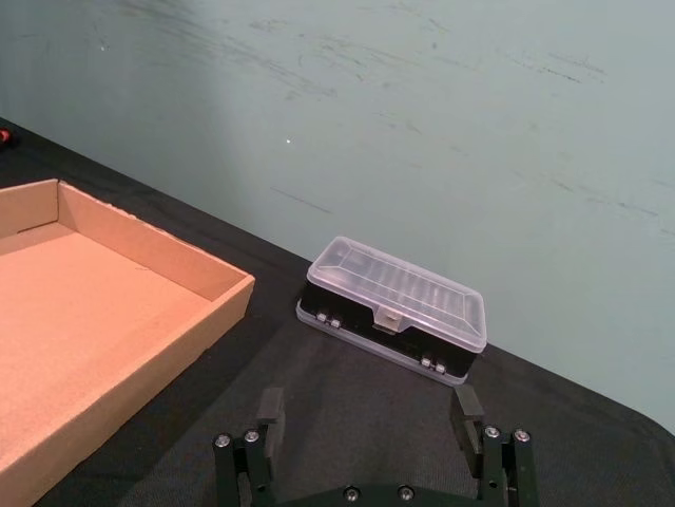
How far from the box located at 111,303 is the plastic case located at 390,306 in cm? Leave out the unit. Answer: 20.9
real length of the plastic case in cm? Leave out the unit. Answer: 14.9
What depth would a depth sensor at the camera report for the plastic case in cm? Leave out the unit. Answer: 33.0
